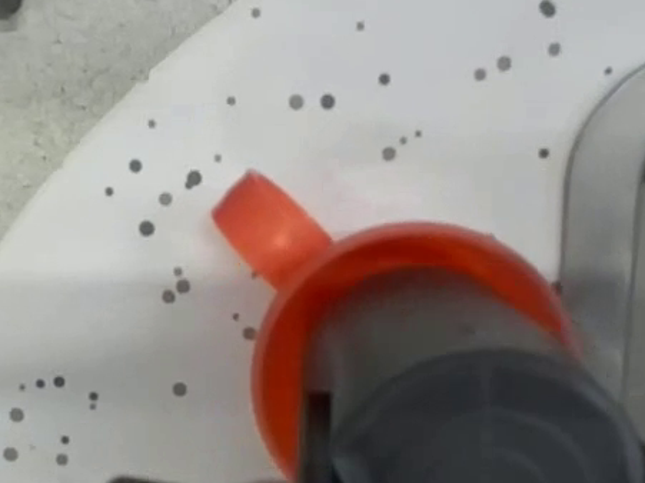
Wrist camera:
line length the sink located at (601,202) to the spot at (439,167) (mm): 33
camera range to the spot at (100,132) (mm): 220
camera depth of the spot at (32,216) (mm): 223
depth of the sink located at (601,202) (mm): 214
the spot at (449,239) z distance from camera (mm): 191
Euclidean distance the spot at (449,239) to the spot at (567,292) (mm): 38
